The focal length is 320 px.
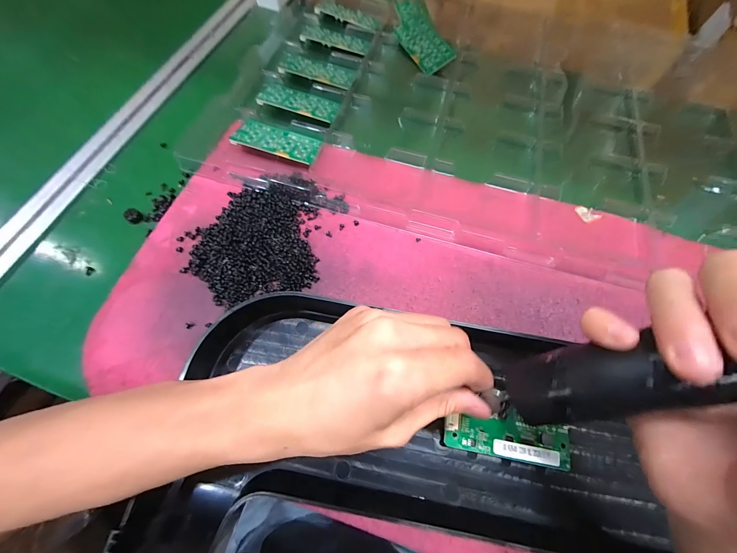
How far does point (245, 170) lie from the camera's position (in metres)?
0.348

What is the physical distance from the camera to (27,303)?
0.974ft

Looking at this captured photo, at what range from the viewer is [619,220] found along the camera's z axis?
34.1cm

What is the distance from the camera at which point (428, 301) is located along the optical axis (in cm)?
29.9

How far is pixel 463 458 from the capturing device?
24.4cm

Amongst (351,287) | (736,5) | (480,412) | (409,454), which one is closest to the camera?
(480,412)

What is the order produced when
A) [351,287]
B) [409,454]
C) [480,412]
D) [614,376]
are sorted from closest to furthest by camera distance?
[614,376] < [480,412] < [409,454] < [351,287]

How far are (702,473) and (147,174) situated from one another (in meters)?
0.474

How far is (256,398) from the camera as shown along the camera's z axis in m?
0.168

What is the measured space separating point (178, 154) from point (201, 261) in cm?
12.9

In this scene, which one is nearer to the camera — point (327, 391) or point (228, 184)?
point (327, 391)

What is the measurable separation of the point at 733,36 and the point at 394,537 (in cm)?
112.2

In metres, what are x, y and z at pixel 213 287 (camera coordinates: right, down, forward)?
(-0.141, 0.010, 0.291)

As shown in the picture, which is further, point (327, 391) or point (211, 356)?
point (211, 356)

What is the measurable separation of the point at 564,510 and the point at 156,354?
34.3 cm

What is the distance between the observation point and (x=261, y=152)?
1.160 ft

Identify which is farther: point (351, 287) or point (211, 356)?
point (351, 287)

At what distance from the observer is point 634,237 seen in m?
0.332

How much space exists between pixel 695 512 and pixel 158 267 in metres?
0.393

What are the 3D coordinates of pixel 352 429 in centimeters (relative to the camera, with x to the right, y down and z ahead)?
(-0.8, 7.4, 15.4)

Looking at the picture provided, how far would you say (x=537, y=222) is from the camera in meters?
0.334

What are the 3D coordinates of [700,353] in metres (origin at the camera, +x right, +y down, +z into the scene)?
(0.119, 0.028, 0.115)

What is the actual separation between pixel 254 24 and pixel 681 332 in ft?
1.917
